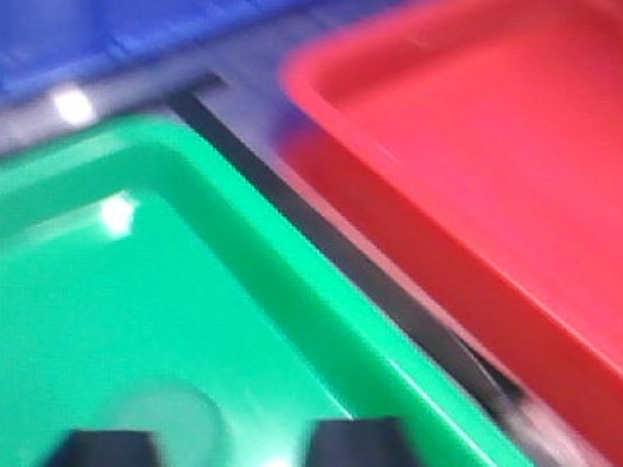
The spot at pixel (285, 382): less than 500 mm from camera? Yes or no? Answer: yes
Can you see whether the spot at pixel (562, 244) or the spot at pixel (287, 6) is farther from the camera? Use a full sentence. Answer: Of the two, the spot at pixel (562, 244) and the spot at pixel (287, 6), the farther is the spot at pixel (287, 6).
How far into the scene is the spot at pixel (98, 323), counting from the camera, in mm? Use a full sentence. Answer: The distance between the lens and the spot at pixel (98, 323) is 352 mm.
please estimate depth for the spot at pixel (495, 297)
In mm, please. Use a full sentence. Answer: In this image, the depth of the spot at pixel (495, 297) is roughly 351 mm.
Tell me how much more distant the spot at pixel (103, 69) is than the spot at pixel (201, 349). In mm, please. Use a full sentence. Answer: Relative to the spot at pixel (201, 349), the spot at pixel (103, 69) is further back by 136 mm.
